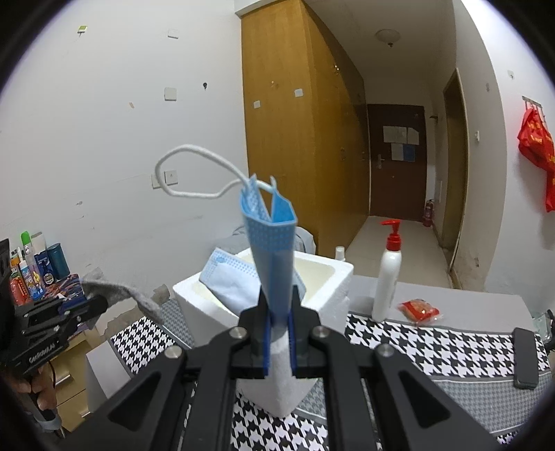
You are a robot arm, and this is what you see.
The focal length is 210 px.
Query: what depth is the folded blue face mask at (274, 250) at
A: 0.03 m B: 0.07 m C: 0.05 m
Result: B
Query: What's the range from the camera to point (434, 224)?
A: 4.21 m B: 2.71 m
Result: B
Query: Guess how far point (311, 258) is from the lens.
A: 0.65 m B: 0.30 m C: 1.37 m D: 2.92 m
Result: B
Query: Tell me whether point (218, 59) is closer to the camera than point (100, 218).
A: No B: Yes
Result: A
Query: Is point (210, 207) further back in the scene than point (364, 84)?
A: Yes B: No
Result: B
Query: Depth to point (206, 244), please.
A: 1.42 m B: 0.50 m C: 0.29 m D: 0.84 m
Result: A
